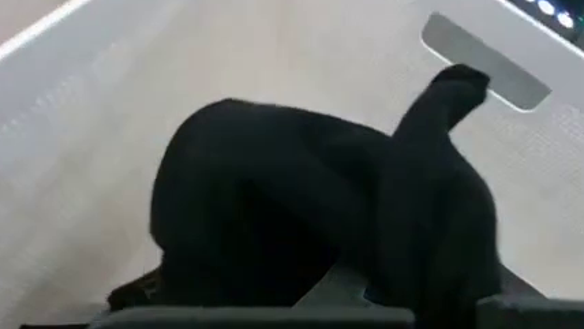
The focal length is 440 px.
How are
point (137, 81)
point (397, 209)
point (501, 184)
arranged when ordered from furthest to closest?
1. point (501, 184)
2. point (137, 81)
3. point (397, 209)

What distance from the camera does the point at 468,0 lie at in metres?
0.22

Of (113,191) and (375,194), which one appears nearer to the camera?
(375,194)

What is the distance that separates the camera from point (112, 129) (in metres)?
0.24

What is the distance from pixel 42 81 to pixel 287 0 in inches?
6.60

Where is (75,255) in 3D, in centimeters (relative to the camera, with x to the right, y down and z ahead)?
(-12.7, 5.4, 28.3)

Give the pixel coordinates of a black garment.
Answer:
(315,210)

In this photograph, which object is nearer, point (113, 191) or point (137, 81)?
point (137, 81)

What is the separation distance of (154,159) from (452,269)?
25.5 cm

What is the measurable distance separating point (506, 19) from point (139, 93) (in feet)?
0.64

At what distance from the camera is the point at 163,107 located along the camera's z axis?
0.27 meters

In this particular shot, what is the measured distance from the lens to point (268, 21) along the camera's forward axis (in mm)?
305

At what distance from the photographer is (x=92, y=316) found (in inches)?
12.63

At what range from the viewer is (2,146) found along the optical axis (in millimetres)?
184

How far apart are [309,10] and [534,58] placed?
0.15 metres

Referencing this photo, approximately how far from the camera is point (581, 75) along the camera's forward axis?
0.678 ft

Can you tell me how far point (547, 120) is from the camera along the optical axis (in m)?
0.24

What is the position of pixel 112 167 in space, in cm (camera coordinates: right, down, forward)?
(-9.9, 0.1, 26.0)
